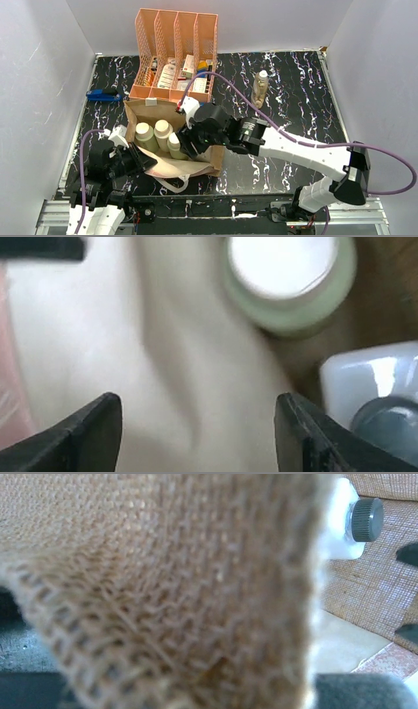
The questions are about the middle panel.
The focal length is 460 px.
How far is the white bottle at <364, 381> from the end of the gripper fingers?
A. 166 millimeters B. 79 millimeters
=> B. 79 millimeters
